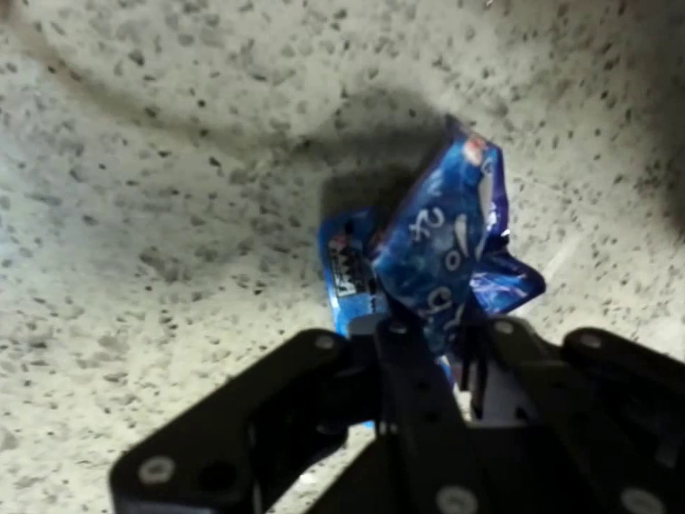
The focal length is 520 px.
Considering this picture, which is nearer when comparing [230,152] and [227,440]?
[227,440]

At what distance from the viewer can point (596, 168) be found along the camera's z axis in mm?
179

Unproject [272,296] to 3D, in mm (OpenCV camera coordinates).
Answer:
(-23, 13, 168)

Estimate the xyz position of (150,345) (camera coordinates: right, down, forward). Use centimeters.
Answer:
(-6.1, 2.8, 16.5)

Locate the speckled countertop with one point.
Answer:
[156, 300]

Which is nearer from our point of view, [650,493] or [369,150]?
[650,493]

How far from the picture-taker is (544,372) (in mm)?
103

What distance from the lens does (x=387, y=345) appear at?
120 mm

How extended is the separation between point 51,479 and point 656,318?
23.3 cm

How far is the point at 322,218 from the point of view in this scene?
0.533 ft

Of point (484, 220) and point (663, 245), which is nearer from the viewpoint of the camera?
point (484, 220)

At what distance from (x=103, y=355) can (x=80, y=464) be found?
0.045 m

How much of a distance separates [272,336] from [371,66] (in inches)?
3.53

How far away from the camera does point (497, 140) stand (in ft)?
0.547

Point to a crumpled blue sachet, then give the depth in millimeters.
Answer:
[435,250], 134 millimeters

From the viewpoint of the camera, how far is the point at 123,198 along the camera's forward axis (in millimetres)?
147

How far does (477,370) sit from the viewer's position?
0.140 m

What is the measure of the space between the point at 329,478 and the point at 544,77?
162 mm

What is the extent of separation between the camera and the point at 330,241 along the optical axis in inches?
6.21
